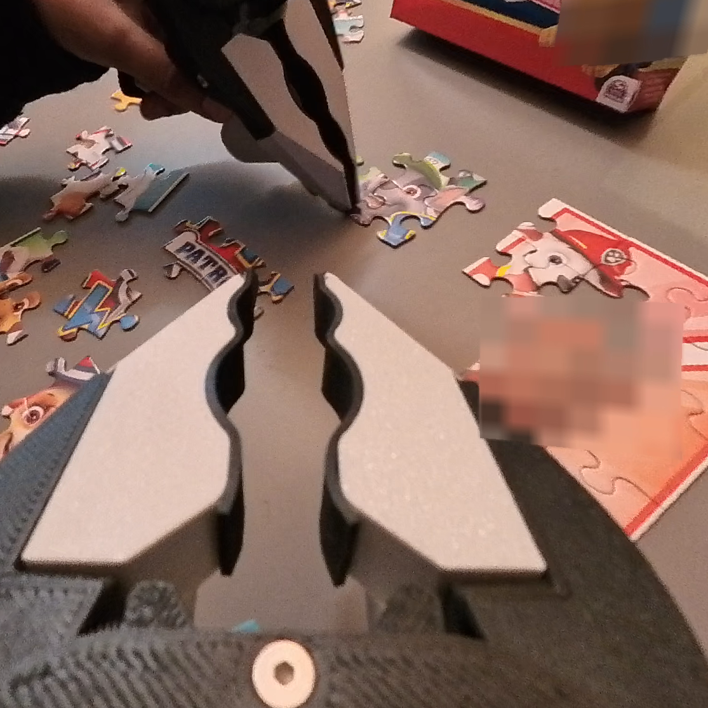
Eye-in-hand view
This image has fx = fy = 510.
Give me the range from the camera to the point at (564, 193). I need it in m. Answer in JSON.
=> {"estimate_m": 0.273}
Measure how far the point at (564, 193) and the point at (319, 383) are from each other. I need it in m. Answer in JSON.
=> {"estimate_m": 0.162}
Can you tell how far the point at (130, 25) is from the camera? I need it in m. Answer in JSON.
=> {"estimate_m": 0.214}
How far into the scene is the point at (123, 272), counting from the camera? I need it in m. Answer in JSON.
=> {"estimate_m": 0.265}
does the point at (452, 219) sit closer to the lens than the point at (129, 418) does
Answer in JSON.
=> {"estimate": false}
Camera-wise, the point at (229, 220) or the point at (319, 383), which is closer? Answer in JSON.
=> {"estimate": "point at (319, 383)"}
